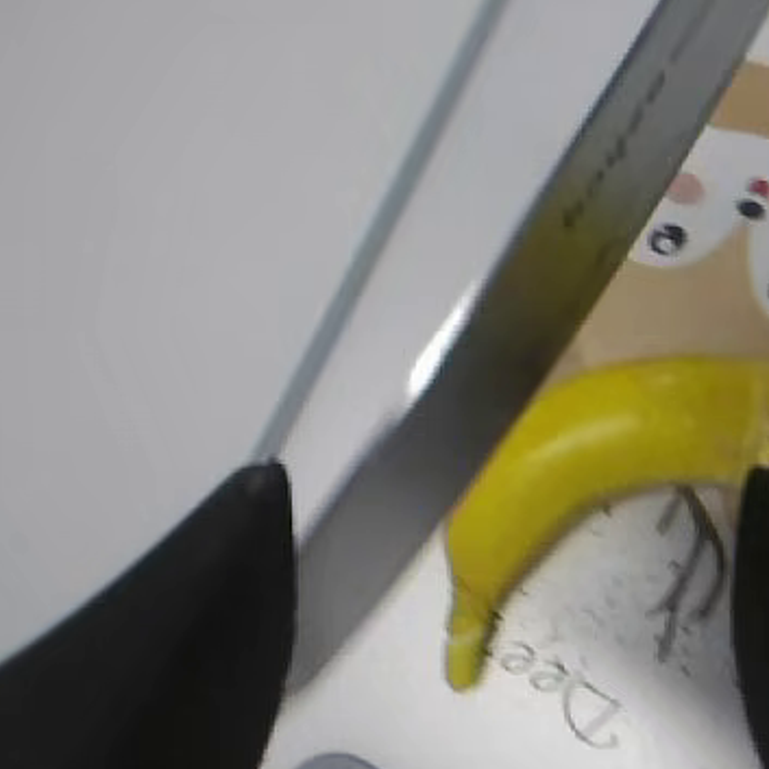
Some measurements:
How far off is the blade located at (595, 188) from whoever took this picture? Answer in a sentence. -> The depth of the blade located at (595, 188) is 34.7 centimeters.
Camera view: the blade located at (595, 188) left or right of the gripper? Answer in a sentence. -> The lateral correction needed for the blade located at (595, 188) is to the right.
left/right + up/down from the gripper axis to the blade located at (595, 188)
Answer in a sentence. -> The in-plane displacement from the gripper axis to the blade located at (595, 188) amounts to 3.0 centimeters right and 2.5 centimeters down.
